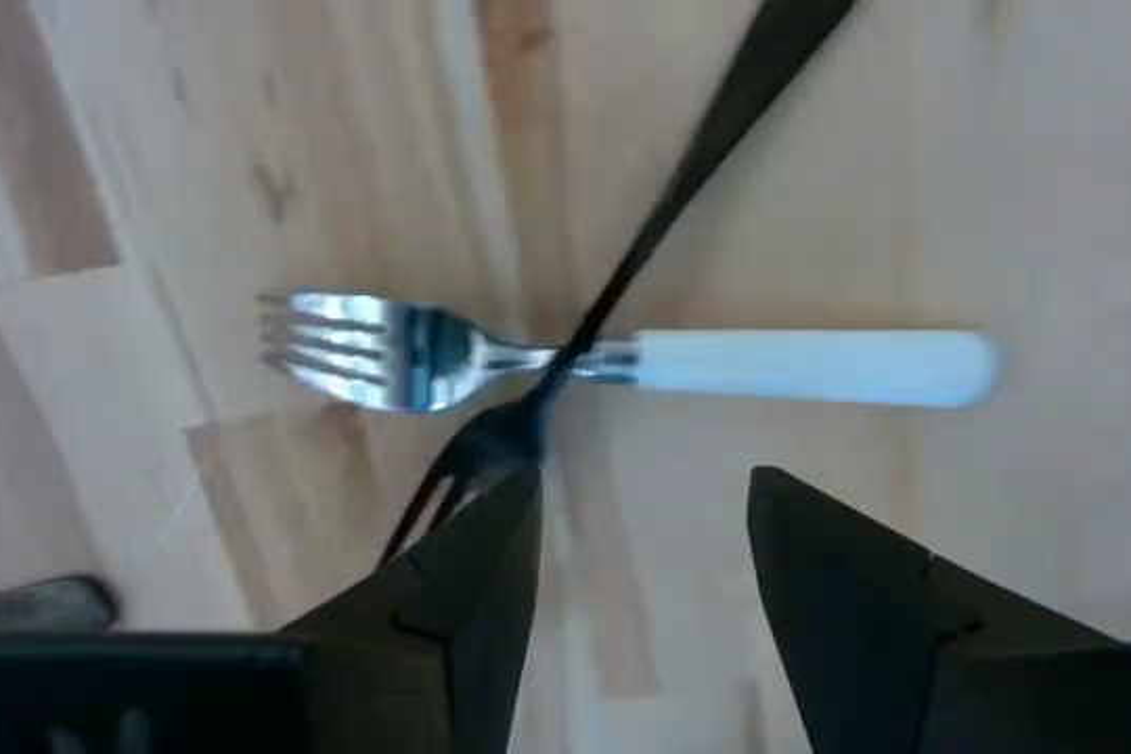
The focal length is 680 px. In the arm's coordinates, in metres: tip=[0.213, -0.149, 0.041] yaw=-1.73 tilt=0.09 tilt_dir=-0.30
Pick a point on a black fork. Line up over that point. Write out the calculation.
Black fork: at (708, 147)
Where the gripper would land: (633, 405)
Offset right in the image ~ 0.016 m
Offset up in the image ~ 0.057 m
Image right, in the arm's axes = (cos(yaw), sin(yaw)) = (cos(-1.73), sin(-1.73)) = (-0.159, -0.987)
Image up, in the arm's axes = (-sin(yaw), cos(yaw)) = (0.987, -0.159)
Move = offset right * image right + offset up * image up = 0.016 * (-0.159, -0.987) + 0.057 * (0.987, -0.159) = (0.054, -0.025) m
New position = tip + move = (0.213, -0.149) + (0.054, -0.025) = (0.267, -0.174) m
Length of the move = sqrt(0.054**2 + (-0.025)**2) = 0.060 m
Already lined up (within 0.02 m)? 0.060 >= 0.02, so no
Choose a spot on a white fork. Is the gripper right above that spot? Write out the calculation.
White fork: at (631, 361)
Where the gripper would land: (633, 405)
Offset right in the image ~ -0.001 m
Offset up in the image ~ 0.013 m
Image right, in the arm's axes = (cos(yaw), sin(yaw)) = (cos(-1.73), sin(-1.73)) = (-0.159, -0.987)
Image up, in the arm's axes = (-sin(yaw), cos(yaw)) = (0.987, -0.159)
Move = offset right * image right + offset up * image up = -0.001 * (-0.159, -0.987) + 0.013 * (0.987, -0.159) = (0.013, -0.001) m
New position = tip + move = (0.213, -0.149) + (0.013, -0.001) = (0.226, -0.150) m
Length of the move = sqrt(0.013**2 + (-0.001)**2) = 0.013 m
Lined up (within 0.02 m)? 0.013 < 0.02, so yes
